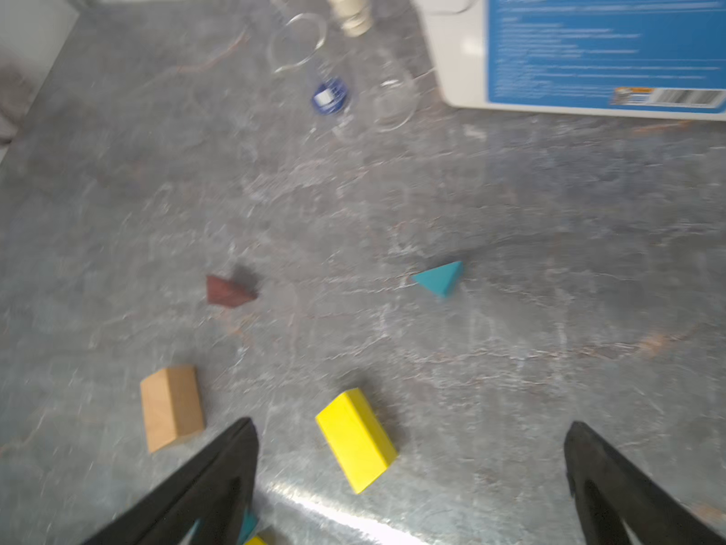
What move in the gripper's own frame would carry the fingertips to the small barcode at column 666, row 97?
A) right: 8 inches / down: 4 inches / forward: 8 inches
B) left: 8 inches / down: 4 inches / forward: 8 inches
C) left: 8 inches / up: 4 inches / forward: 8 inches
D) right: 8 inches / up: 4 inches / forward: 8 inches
D
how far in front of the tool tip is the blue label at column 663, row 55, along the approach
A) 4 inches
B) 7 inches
B
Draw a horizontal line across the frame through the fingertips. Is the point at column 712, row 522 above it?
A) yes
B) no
B
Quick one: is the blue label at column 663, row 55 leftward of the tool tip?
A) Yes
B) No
B
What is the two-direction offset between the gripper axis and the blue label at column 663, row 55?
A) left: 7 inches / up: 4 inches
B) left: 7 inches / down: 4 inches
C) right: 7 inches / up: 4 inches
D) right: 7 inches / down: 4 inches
C
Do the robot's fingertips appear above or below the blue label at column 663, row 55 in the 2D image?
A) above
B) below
B
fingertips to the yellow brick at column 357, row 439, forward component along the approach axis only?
3 inches
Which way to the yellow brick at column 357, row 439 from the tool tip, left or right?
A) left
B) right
A
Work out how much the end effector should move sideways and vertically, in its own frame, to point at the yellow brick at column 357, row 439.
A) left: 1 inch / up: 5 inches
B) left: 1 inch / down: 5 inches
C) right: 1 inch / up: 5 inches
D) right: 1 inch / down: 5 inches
B
